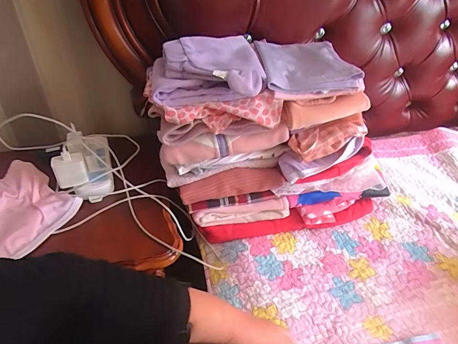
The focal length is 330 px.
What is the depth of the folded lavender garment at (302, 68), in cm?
61.4
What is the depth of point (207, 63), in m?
0.546
